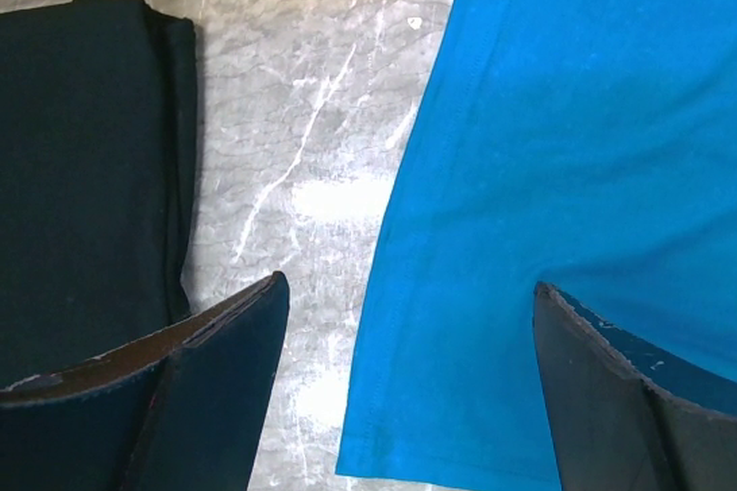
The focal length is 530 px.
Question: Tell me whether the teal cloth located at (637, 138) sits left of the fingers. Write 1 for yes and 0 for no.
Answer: 0

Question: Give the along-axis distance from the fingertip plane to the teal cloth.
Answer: 11.9 cm

